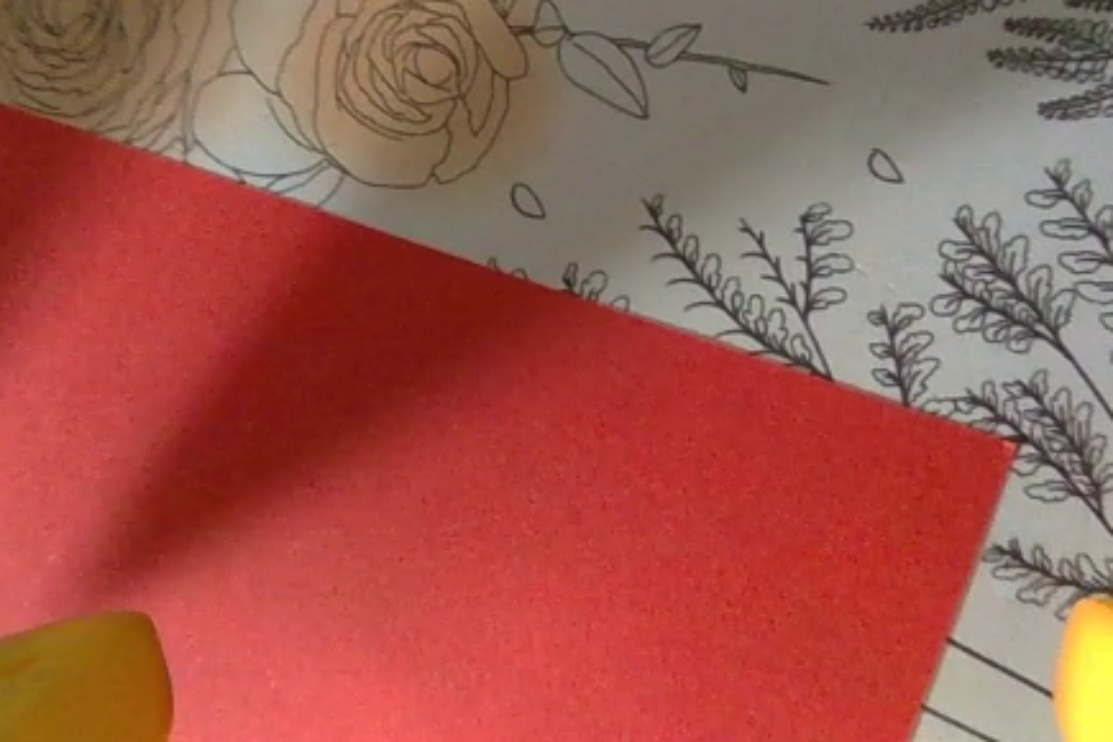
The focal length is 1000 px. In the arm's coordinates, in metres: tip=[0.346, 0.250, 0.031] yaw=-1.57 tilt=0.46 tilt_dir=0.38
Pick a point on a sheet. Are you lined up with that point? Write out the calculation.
Sheet: at (441, 561)
Spot straight below the gripper: (638, 600)
Offset right in the picture ~ -0.022 m
Offset up in the picture ~ 0.004 m
Picture right, in the arm's axes = (cos(yaw), sin(yaw)) = (cos(-1.57), sin(-1.57)) = (0.001, -1.000)
Picture up, in the arm's axes = (-sin(yaw), cos(yaw)) = (1.000, 0.001)
Move = offset right * picture right + offset up * picture up = -0.022 * (0.001, -1.000) + 0.004 * (1.000, 0.001) = (0.004, 0.022) m
New position = tip + move = (0.346, 0.250) + (0.004, 0.022) = (0.350, 0.272) m
Distance to move = sqrt(0.004**2 + 0.022**2) = 0.022 m
Lined up (within 0.02 m)? 0.022 >= 0.02, so no
